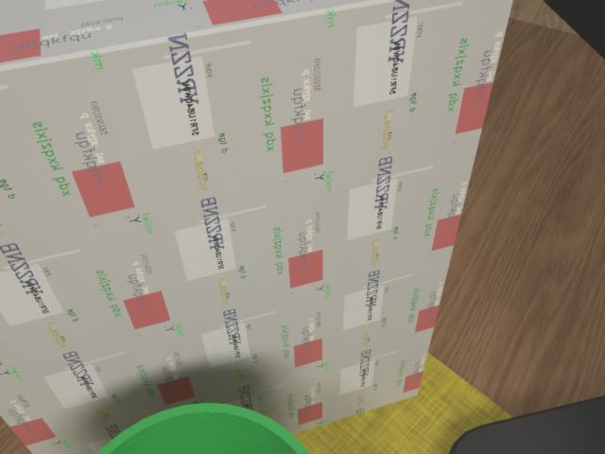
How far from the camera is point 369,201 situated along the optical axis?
0.186 metres

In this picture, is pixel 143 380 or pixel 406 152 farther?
pixel 143 380

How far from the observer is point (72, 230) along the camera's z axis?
0.521ft

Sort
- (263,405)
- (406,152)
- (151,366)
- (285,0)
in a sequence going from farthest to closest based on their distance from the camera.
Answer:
(263,405)
(151,366)
(406,152)
(285,0)

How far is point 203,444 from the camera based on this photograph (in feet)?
0.677

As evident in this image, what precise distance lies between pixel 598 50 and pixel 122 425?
23.4 centimetres

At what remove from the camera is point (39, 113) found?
0.133m

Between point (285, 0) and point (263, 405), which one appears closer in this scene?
point (285, 0)

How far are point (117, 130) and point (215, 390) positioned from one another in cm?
12.8

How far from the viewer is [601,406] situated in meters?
0.282

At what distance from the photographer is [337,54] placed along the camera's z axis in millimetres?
145

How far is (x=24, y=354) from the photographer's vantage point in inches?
7.38

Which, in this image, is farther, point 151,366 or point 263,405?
point 263,405

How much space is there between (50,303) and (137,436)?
49mm

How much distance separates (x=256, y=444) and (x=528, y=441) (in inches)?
5.44

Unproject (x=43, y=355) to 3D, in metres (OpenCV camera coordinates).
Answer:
(-0.081, 0.040, 0.191)

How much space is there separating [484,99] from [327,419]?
17.5cm

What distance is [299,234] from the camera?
187 mm

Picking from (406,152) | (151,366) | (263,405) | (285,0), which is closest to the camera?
(285,0)

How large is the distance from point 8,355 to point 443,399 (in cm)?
19.8

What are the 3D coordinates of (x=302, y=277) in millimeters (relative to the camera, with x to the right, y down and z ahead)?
(0, 17, 203)

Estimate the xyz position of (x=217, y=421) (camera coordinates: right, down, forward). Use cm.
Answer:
(-2.7, 6.2, 19.4)

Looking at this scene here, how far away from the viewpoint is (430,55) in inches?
6.07
